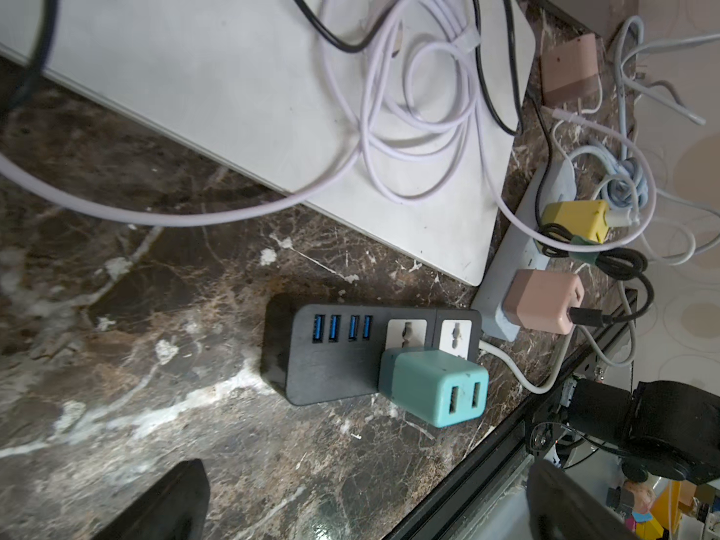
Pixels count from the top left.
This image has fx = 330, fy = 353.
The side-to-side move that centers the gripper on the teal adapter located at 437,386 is 35 millimeters right.
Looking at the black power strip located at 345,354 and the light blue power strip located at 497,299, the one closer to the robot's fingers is the black power strip.
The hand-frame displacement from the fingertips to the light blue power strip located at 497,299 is 109 millimeters right, 37 millimeters down and 173 millimeters forward.
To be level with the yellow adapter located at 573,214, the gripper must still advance 209 millimeters.
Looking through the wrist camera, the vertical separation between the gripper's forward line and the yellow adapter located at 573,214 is 18 millimeters up.
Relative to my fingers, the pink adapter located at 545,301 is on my right.
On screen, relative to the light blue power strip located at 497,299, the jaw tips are lower.
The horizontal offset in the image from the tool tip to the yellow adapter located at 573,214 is 175 millimeters right.
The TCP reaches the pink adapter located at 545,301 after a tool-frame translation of 133 millimeters right, 26 millimeters down and 149 millimeters forward.
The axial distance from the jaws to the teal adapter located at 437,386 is 57 millimeters.
